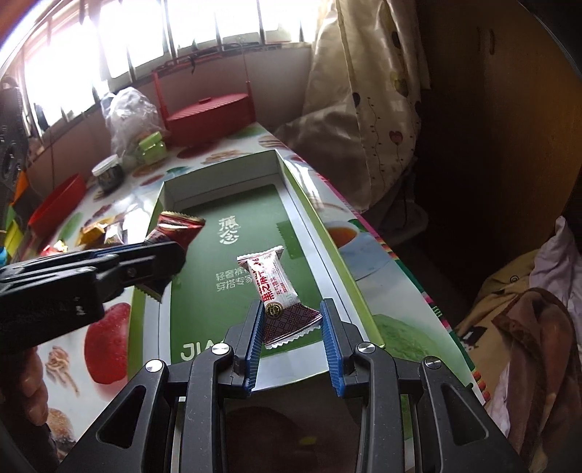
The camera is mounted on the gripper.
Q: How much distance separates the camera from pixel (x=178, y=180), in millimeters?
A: 242 mm
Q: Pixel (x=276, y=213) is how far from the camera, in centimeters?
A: 22 cm
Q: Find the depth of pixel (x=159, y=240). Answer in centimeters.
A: 12 cm
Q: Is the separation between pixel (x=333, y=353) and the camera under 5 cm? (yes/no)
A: No
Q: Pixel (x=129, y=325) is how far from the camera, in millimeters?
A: 115 mm
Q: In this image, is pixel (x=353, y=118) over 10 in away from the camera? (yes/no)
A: Yes
